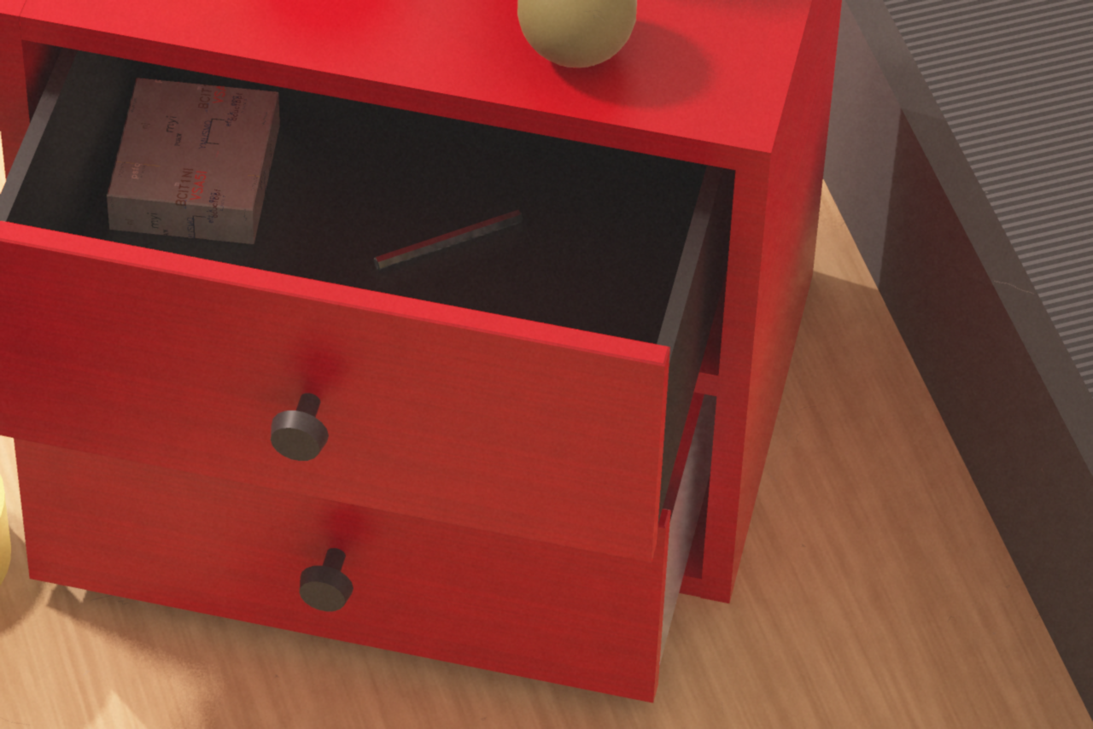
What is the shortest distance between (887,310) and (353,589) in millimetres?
409

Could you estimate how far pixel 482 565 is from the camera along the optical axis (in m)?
2.152

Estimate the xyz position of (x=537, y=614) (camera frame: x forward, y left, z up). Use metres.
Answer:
(2.173, 0.005, -0.127)

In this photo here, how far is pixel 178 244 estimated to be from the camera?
2180 millimetres

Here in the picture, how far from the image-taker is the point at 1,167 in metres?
2.464

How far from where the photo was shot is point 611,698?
223.1cm

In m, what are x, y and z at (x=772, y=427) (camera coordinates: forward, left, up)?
(2.339, -0.124, -0.034)

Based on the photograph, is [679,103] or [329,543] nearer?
[679,103]

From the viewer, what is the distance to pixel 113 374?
2.040 m

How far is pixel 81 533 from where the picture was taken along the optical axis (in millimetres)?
2210

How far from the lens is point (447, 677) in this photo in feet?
7.341

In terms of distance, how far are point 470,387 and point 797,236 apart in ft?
1.096

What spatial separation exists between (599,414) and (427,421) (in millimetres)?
87

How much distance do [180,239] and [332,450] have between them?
7.54 inches

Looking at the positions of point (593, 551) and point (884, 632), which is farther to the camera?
point (884, 632)

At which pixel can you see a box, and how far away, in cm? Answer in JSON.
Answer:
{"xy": [194, 160], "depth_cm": 218.1}

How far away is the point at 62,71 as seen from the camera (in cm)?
209.3
